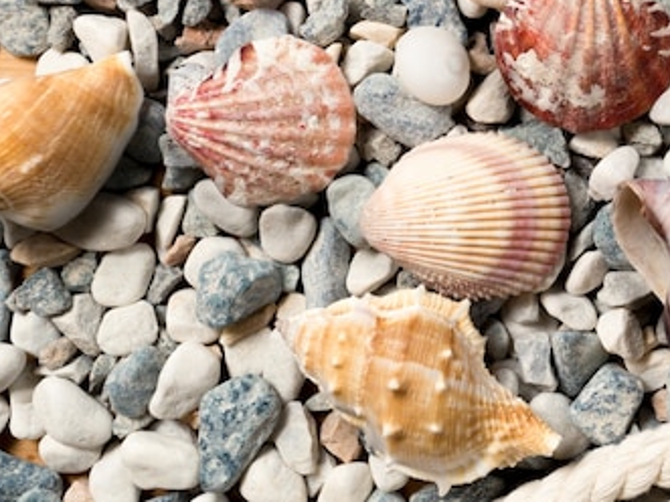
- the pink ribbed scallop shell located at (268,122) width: 3.2 cm.
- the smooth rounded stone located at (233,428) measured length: 2.2 cm.
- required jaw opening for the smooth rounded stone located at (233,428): 1.3 cm.
